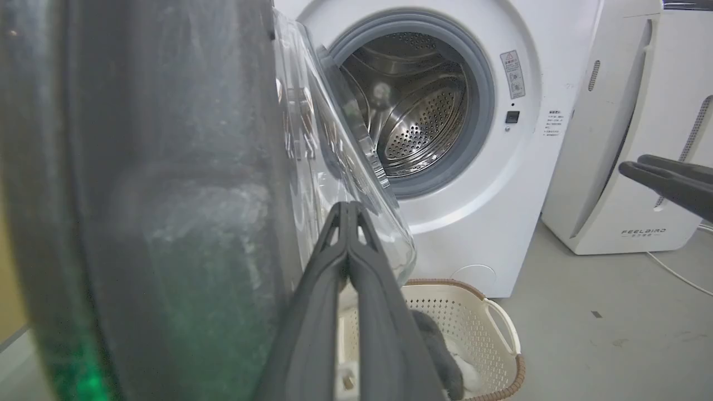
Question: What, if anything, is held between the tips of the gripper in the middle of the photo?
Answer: Nothing that can be seen

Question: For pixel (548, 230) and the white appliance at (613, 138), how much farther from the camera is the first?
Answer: 28.7 cm.

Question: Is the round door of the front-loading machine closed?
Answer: No, the door is swung open, so you can see into the drum.

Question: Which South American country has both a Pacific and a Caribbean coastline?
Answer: Colombia has coastlines on both the Pacific Ocean and the Caribbean Sea.

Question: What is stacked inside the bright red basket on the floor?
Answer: The basket on the floor is cream-coloured with a brown rim, not bright red.

